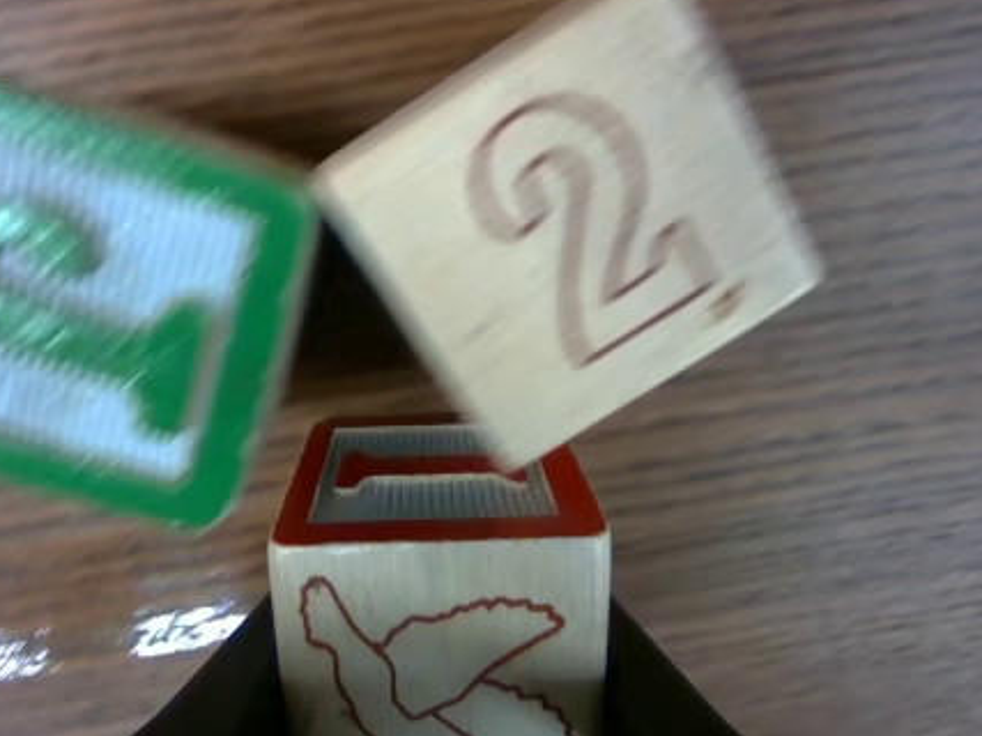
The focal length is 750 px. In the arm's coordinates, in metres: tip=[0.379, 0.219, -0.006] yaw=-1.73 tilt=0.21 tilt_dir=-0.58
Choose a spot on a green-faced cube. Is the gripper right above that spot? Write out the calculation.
Green-faced cube: at (95, 254)
Where the gripper would land: (442, 614)
Error right in the picture ≈ -0.028 m
Error up in the picture ≈ 0.049 m
Picture right, in the arm's axes = (cos(yaw), sin(yaw)) = (cos(-1.73), sin(-1.73)) = (-0.159, -0.987)
Picture up, in the arm's axes = (-sin(yaw), cos(yaw)) = (0.987, -0.159)
Move = error right × picture right + error up × picture up = -0.028 × (-0.159, -0.987) + 0.049 × (0.987, -0.159) = (0.053, 0.020) m
New position = tip + move = (0.379, 0.219) + (0.053, 0.020) = (0.432, 0.239) m
Distance to move = √(0.053² + 0.020²) = 0.057 m
Lined up (within 0.02 m)? 0.057 ≥ 0.02, so no
